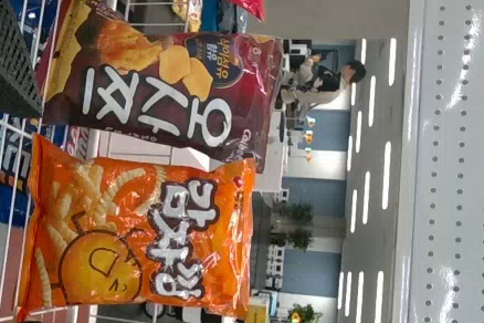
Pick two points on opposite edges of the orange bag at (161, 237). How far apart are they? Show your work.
Physical size ≈ 22.2 cm
Opposite edges: (29, 227), (249, 245)
Apparent size = sqrt((249 - 29)^2 + (245 - 227)^2) = 221 px
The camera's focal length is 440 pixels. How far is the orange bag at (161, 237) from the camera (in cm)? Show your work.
Distance = focal length * physical size / apparent size = 440 * 22.2 / 221 = 44.2 cm
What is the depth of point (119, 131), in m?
0.433
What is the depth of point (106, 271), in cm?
40.4
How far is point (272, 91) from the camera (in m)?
0.492
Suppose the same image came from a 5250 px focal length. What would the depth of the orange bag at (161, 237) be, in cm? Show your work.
Distance = focal length * physical size / apparent size = 5250 * 22.2 / 221 = 527.4 cm
